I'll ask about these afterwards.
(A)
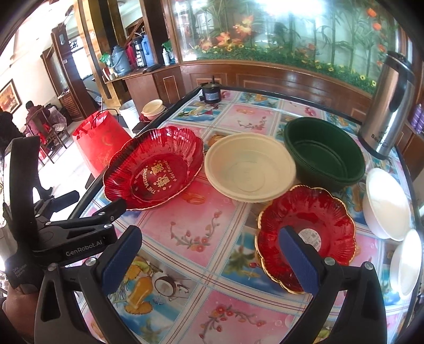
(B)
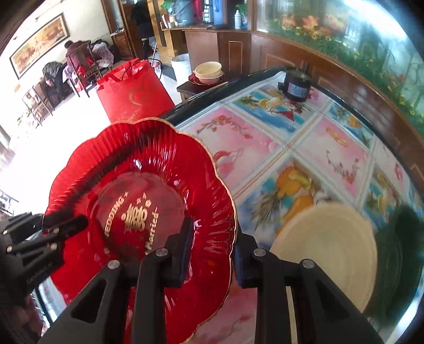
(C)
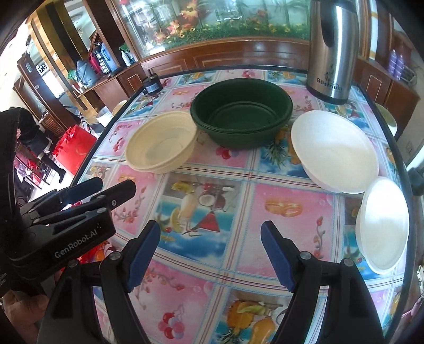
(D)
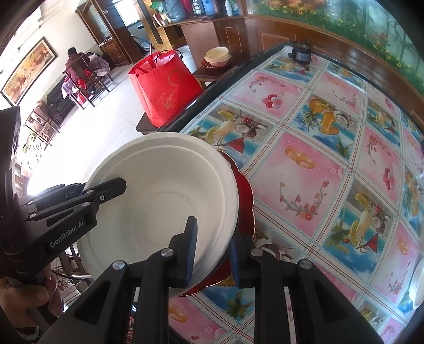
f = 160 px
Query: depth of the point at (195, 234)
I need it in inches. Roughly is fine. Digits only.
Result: 4
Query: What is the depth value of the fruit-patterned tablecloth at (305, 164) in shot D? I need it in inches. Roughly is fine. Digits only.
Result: 9
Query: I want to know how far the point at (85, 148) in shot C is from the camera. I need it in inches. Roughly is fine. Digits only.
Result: 22
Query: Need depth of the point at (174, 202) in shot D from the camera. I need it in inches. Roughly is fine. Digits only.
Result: 7
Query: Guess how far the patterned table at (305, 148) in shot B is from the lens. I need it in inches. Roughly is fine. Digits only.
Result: 8
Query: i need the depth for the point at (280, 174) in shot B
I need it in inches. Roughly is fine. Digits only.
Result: 8
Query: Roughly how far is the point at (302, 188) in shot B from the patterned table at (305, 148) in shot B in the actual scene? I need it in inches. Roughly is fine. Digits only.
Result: 3
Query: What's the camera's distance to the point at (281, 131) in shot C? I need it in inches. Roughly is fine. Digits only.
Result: 11
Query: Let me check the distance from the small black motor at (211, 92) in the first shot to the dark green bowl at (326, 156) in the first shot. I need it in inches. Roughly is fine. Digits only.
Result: 14
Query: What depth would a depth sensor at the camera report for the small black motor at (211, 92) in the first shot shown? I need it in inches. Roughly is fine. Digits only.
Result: 17
